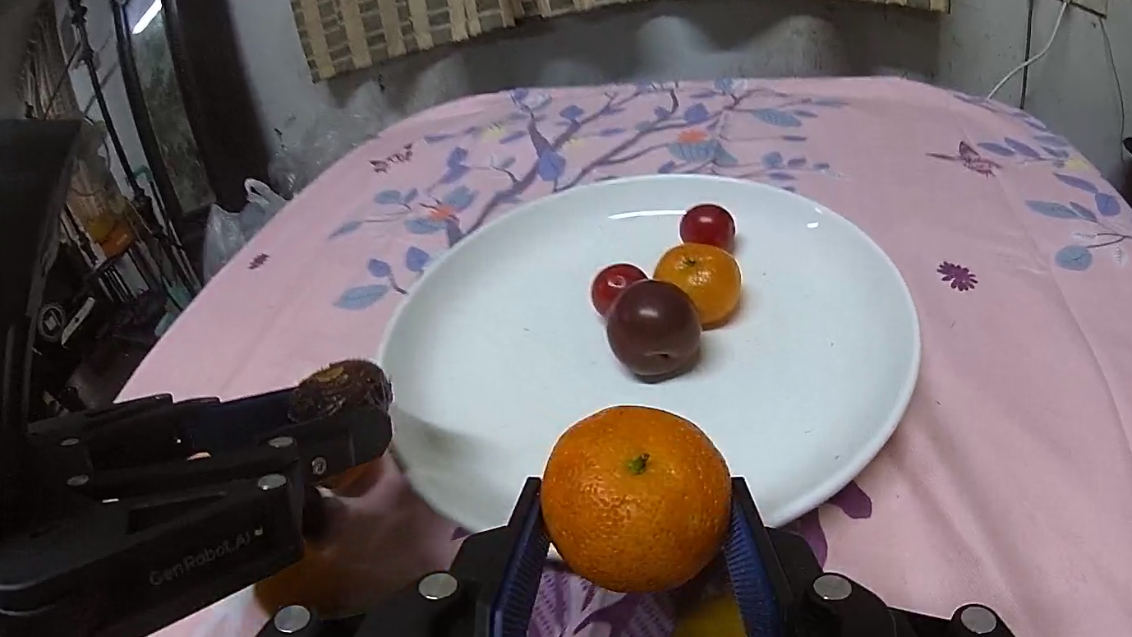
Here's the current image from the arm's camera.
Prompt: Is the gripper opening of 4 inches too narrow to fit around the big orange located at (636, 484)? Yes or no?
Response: no

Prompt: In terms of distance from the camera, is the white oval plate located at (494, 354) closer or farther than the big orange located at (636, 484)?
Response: farther

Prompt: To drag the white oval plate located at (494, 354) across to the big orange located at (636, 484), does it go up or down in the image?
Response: down

